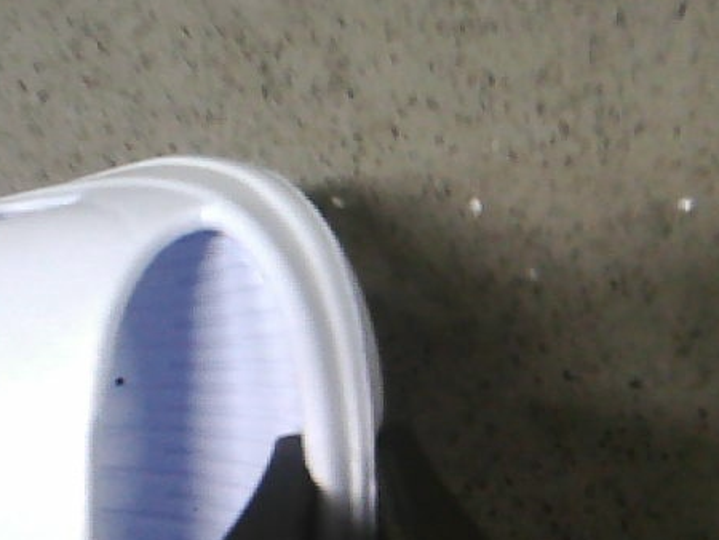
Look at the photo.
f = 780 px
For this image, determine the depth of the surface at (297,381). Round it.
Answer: 11 cm
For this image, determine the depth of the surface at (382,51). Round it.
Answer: 22 cm
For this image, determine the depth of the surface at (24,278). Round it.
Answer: 13 cm
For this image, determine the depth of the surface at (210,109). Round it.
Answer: 24 cm
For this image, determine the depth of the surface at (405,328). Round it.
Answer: 19 cm
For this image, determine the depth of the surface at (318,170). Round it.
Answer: 22 cm
